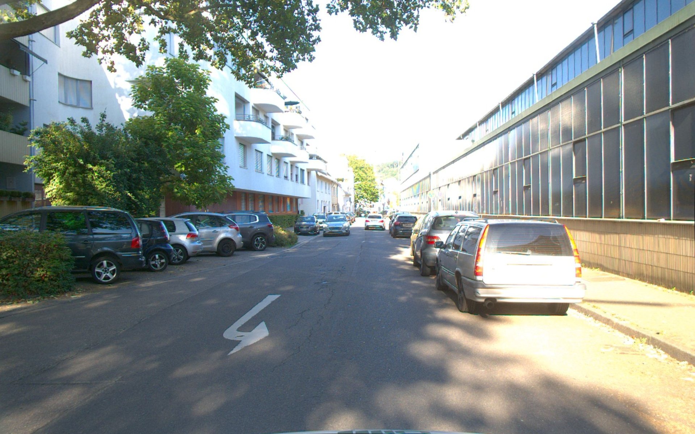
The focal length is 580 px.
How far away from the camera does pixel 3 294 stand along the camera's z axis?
1104 centimetres

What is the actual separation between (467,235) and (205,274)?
28.4 ft

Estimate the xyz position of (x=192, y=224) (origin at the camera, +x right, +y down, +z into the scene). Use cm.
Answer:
(-536, 35, 1948)

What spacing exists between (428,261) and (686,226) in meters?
5.91

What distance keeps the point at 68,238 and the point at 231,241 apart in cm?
1041

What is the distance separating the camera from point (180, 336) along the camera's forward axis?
24.3ft

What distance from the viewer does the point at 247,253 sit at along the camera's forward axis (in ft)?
77.3

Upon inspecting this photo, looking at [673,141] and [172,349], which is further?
[673,141]

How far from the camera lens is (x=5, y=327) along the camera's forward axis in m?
8.44

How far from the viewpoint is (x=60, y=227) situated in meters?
12.4

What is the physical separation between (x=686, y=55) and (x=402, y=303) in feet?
20.6

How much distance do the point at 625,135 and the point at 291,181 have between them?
154ft

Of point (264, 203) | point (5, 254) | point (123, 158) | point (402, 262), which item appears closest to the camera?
point (5, 254)

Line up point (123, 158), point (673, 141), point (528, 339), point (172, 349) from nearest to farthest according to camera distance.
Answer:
1. point (172, 349)
2. point (528, 339)
3. point (673, 141)
4. point (123, 158)

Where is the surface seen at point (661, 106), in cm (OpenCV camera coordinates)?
(566, -186, 1072)

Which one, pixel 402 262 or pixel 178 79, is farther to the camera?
pixel 178 79

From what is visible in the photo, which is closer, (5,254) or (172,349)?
(172,349)

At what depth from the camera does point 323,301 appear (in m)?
9.85

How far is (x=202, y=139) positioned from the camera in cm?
2888

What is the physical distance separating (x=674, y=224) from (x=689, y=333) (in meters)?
4.05

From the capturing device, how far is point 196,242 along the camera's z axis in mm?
19321

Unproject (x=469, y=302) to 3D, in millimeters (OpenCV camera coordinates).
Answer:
(1774, 1303, 8931)

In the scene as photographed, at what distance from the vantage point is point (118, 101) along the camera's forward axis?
112ft
